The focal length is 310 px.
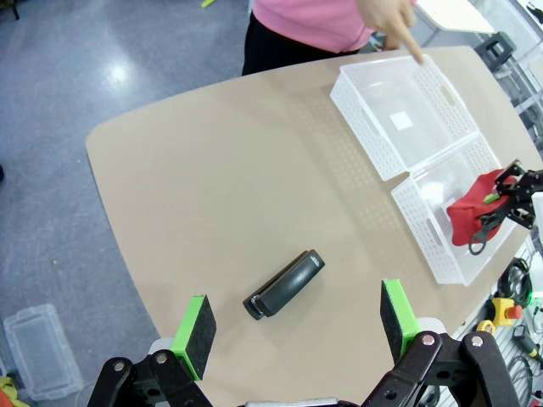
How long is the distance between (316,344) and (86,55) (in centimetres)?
191.2

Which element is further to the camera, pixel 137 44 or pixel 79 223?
pixel 137 44

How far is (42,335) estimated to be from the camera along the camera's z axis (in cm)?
97.2

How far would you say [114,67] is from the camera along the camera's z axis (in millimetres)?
1460

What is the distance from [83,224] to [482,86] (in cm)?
161.7

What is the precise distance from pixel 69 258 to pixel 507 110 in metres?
1.774

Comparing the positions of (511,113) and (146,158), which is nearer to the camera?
(146,158)

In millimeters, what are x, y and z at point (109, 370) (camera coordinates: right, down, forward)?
(-55, 55, 83)

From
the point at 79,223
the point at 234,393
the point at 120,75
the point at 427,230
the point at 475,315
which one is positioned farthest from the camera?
the point at 120,75

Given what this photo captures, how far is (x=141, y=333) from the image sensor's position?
1105mm

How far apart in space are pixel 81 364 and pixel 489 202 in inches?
57.03

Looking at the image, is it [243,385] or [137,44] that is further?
[137,44]

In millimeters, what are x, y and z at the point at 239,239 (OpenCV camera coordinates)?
(-45, 44, 430)

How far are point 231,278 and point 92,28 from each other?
200.9cm

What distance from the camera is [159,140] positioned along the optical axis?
441 millimetres

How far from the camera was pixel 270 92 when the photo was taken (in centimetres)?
52.0

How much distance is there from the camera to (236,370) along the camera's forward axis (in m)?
0.373

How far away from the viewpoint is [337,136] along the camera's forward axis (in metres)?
0.529

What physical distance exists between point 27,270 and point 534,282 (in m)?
1.949

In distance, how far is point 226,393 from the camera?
0.359 metres

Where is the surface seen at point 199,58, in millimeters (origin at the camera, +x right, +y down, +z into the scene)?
(-419, -871, 1608)

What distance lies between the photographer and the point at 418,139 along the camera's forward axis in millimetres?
585

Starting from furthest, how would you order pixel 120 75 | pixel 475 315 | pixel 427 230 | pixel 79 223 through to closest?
pixel 120 75
pixel 79 223
pixel 475 315
pixel 427 230
